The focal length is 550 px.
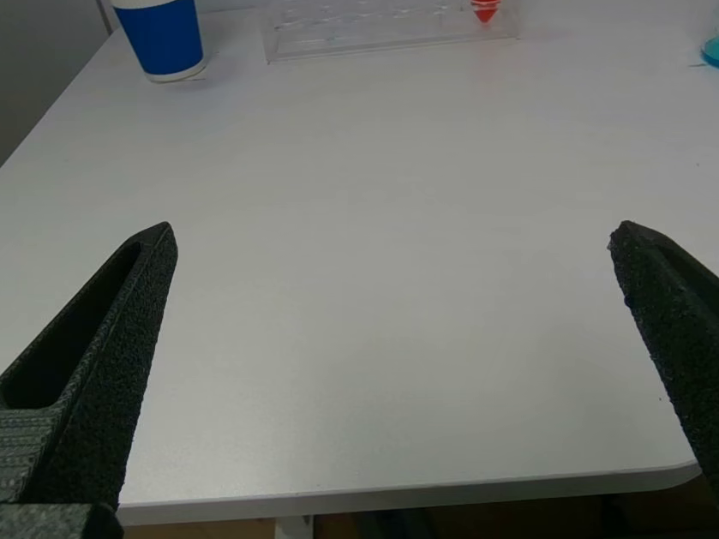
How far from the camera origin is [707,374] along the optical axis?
87 mm

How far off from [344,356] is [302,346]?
2.2 cm

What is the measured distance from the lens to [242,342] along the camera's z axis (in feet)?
0.925

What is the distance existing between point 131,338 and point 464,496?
0.174m

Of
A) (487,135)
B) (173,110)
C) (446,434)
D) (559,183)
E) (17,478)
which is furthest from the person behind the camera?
(173,110)

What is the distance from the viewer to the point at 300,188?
1.219ft

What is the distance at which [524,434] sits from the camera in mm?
233

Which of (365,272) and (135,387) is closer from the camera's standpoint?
(135,387)

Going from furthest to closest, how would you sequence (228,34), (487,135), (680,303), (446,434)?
(228,34), (487,135), (446,434), (680,303)

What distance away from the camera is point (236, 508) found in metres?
0.229

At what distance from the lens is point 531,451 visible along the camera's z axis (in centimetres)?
22.8

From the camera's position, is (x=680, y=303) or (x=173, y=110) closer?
(x=680, y=303)

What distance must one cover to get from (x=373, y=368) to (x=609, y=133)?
0.249 m

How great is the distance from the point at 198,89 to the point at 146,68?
5.9 cm

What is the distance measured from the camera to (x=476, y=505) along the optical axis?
24.6cm

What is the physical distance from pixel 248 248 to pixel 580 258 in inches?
7.45

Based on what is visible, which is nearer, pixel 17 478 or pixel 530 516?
pixel 17 478

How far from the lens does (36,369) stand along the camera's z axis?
80 millimetres

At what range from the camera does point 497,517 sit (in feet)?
0.849

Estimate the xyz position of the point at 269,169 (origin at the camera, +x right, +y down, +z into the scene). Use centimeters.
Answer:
(-6.4, -7.2, 39.3)

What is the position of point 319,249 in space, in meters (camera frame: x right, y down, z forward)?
(-0.024, -0.012, 0.326)

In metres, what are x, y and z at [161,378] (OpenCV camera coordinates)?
(-0.097, 0.053, 0.271)

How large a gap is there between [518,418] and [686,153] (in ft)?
0.761
